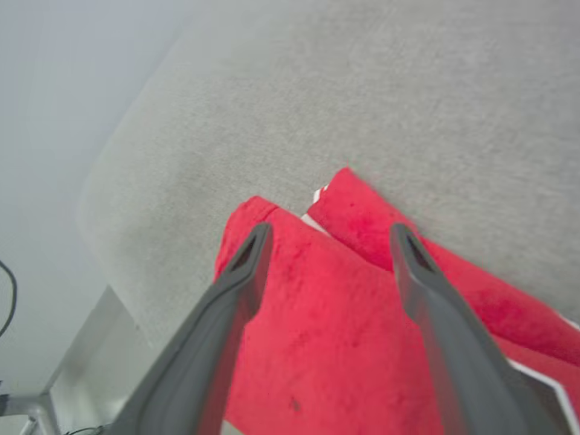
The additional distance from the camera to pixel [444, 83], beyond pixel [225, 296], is 122 mm.
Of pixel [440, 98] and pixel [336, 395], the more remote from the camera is pixel [440, 98].
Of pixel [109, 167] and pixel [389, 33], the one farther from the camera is pixel [109, 167].
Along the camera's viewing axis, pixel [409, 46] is 234 mm out.
